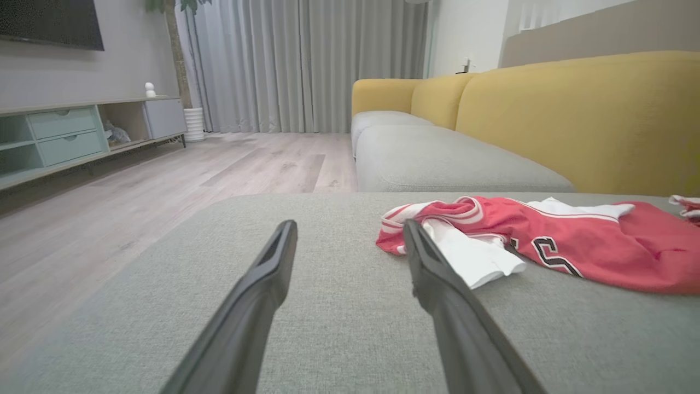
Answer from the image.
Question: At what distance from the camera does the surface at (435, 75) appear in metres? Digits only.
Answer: 3.03

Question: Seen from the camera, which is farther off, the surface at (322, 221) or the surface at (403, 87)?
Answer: surface at (403, 87)

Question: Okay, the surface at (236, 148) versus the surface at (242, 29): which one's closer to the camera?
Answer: surface at (236, 148)

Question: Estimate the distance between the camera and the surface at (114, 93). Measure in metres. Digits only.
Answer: 2.27

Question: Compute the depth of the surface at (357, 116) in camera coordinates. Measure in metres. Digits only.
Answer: 2.60

